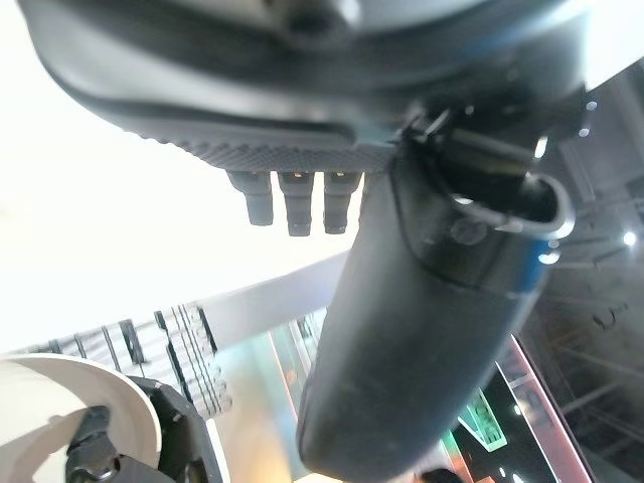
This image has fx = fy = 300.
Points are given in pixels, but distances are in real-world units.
point-to-point distance point (388, 292)–point (396, 444) - 52mm
nearer to lens (point (396, 444) / point (388, 292)) - point (388, 292)
depth of point (300, 145) - 61mm
nearest to cam (point (404, 452)|point (471, 288)) - point (471, 288)
